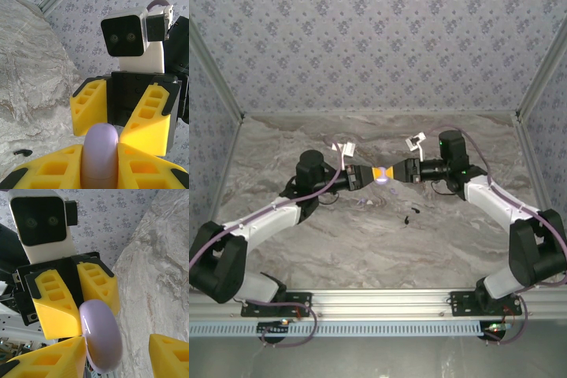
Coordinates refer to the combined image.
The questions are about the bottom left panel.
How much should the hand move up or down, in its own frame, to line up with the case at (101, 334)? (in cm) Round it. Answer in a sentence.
That's 1 cm up, gripper frame.
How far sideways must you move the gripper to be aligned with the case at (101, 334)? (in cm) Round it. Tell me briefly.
Maybe 1 cm left.
